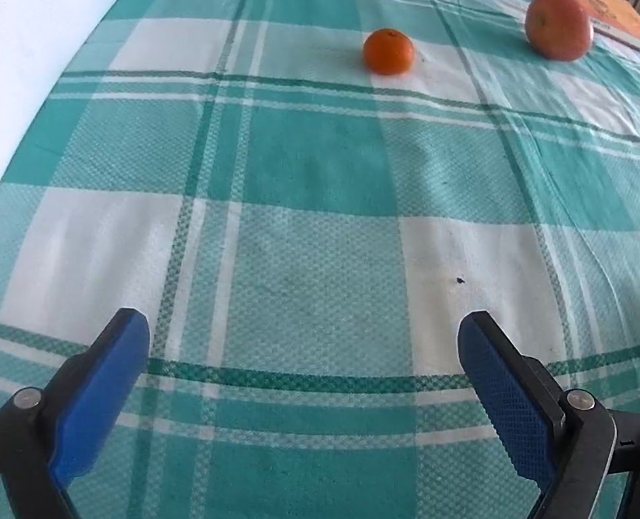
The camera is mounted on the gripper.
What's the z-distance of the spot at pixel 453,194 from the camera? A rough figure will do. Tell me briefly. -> Estimated at 8 in.
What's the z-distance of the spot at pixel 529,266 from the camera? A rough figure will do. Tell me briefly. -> Estimated at 7 in.
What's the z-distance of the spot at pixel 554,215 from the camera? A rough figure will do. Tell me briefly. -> Estimated at 8 in.
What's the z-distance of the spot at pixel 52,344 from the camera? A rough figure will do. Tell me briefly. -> Estimated at 5 in.
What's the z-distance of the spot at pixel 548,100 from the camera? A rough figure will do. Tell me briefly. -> Estimated at 10 in.
